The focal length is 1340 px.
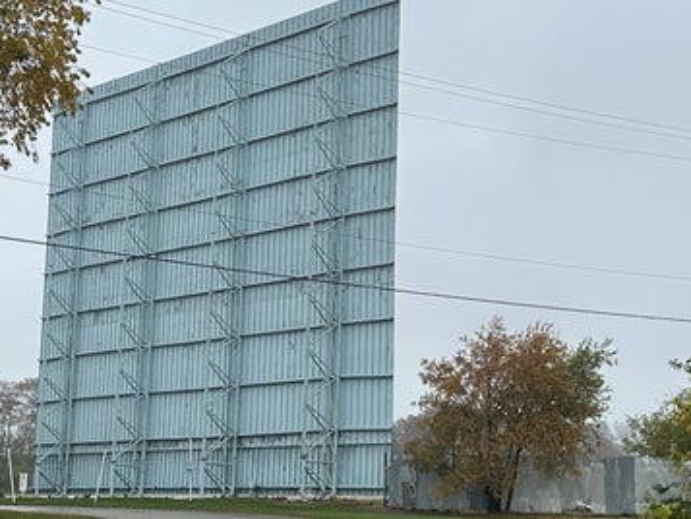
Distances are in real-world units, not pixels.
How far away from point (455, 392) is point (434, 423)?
1231mm

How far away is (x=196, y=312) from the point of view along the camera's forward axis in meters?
50.8

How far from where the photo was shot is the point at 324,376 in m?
44.6

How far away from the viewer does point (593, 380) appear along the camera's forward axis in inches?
1882

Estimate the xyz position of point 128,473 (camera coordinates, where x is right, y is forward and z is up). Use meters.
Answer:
(-8.65, 53.37, -8.53)

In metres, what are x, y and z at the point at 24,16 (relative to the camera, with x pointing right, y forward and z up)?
(-3.55, 14.77, 2.69)

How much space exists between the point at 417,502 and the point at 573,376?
7.59 metres

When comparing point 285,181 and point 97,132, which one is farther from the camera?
point 97,132

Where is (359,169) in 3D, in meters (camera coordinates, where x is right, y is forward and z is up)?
(0.45, 44.80, 3.00)

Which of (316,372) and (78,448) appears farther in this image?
(78,448)

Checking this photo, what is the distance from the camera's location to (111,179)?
56.0 meters

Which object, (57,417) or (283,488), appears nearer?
(283,488)

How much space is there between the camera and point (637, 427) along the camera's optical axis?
229ft

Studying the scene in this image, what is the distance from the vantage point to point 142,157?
54562 millimetres

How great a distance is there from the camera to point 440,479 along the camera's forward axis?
43634 mm

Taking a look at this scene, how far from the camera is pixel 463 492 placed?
4393cm

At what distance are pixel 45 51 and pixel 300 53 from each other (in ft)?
112

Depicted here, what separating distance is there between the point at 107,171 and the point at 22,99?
137ft

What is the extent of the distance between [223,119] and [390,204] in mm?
10517

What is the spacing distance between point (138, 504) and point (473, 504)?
11189 mm

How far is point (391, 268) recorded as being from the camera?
43039 millimetres
